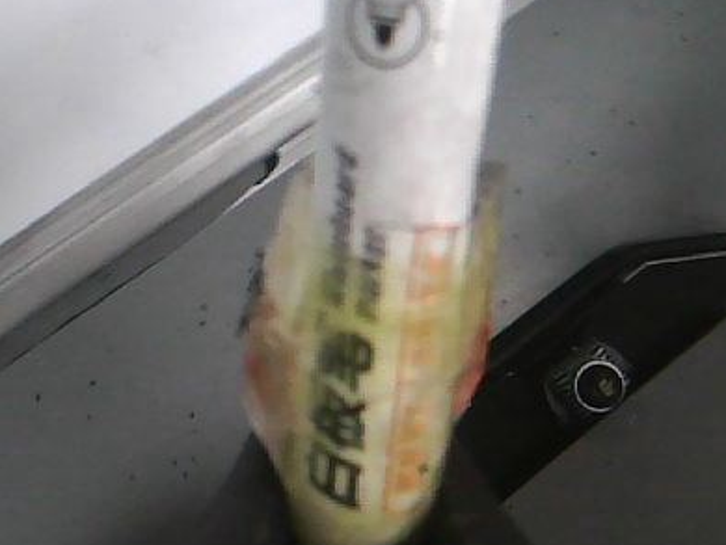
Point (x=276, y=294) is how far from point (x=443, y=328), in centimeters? About 1.7cm.
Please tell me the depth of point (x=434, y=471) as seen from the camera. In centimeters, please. About 9.1cm.
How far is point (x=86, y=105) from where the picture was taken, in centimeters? About 18.4cm.
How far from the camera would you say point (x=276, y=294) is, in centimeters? About 8.8cm.
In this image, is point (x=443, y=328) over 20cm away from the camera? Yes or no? No.
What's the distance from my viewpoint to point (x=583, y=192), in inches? About 41.6in.
